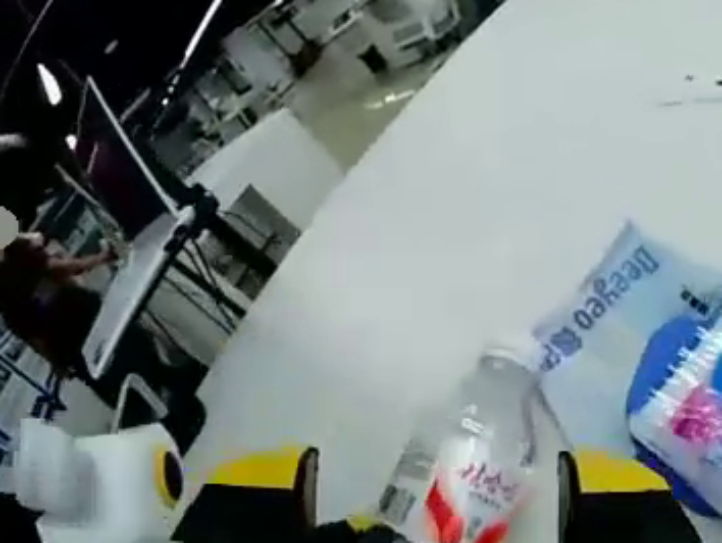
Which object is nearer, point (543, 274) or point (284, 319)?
point (543, 274)

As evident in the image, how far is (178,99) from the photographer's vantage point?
199.93 inches

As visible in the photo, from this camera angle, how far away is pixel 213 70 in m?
5.080

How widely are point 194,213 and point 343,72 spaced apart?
15.862 ft

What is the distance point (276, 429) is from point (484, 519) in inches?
10.14

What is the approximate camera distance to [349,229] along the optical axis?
528mm

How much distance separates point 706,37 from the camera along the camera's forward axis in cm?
28.3

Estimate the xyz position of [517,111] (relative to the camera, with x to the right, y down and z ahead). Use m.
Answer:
(0.171, -0.182, 0.437)

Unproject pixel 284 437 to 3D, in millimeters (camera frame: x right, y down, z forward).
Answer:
(-71, 145, 355)

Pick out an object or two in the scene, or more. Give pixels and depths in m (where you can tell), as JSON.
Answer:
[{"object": "bottle", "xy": [463, 470], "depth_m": 0.162}, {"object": "person", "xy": [45, 286]}]

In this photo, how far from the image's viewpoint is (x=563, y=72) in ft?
1.392

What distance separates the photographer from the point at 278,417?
1.255ft

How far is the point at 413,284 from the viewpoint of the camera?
367 millimetres

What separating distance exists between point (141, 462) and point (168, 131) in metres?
5.922

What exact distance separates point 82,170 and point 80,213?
4.445 m

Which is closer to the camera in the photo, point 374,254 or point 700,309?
point 700,309

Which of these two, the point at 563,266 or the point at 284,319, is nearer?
the point at 563,266

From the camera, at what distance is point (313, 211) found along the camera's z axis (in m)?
2.080
